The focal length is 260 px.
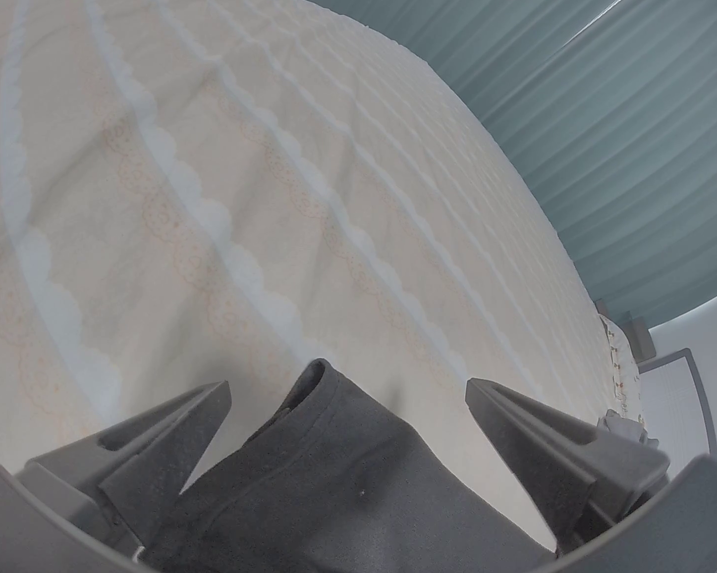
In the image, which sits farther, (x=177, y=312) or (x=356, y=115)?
(x=356, y=115)

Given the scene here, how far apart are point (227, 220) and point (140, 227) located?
41 millimetres

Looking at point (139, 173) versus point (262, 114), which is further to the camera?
point (262, 114)

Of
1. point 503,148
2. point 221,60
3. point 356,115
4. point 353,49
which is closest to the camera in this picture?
point 221,60

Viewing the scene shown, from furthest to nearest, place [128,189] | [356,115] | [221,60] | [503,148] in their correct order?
[503,148] > [356,115] > [221,60] > [128,189]

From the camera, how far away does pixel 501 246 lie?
0.338 m

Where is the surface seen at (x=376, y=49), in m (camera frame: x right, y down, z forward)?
(0.050, -0.542, 0.447)

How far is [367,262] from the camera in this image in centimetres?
16.4

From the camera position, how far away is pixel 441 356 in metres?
0.176

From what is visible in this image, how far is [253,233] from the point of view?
0.399 feet

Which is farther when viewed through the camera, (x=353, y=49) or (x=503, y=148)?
(x=503, y=148)

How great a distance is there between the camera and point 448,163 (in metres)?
0.339

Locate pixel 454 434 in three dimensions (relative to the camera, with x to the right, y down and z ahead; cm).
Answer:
(6.5, 10.0, 15.8)

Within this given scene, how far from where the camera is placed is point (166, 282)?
0.089 meters

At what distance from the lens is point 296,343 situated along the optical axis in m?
0.117

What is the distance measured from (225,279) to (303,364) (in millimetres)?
52

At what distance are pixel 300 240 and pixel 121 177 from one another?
0.321ft

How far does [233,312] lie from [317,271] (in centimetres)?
5.0

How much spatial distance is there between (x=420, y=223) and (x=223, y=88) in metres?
0.194

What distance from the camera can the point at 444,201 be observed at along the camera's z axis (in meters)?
0.272

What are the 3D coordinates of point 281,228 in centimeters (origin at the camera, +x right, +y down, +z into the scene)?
(-4.2, -3.1, 13.3)

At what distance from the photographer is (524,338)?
276 millimetres

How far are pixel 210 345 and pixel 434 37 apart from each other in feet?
5.540
